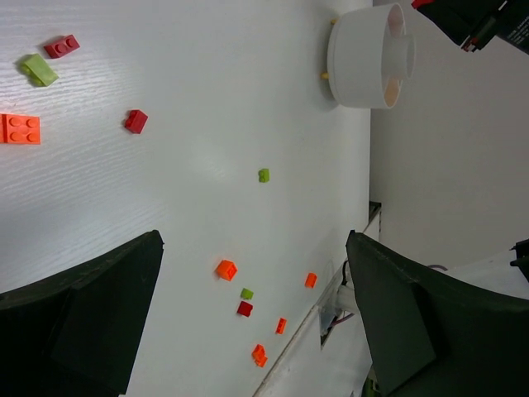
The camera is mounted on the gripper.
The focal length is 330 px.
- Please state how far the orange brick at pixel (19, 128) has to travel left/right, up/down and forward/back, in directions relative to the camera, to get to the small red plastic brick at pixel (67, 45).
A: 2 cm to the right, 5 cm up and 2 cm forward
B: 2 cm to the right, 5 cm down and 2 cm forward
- A
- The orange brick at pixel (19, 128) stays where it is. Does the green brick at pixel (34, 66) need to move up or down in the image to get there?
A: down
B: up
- A
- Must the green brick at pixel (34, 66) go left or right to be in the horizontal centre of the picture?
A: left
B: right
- B
